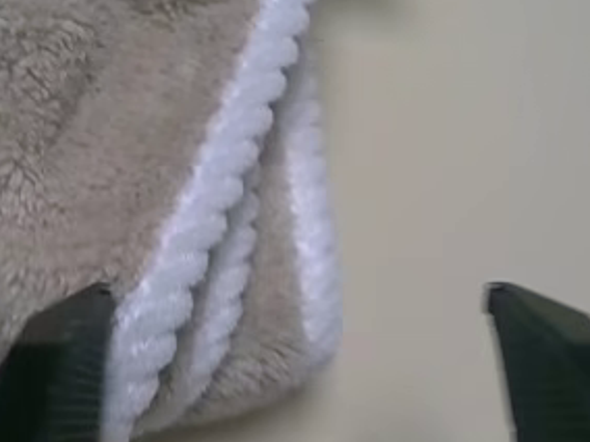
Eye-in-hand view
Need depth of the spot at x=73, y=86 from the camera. 16.9 cm
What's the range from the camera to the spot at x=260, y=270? 16.6 cm
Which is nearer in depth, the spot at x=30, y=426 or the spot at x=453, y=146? The spot at x=30, y=426
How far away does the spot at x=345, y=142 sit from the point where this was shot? 21.8 cm
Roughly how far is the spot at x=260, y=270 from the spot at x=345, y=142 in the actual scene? 6.3 cm
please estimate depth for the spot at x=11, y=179 15.7 cm
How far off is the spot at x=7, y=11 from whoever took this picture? 16.6 cm
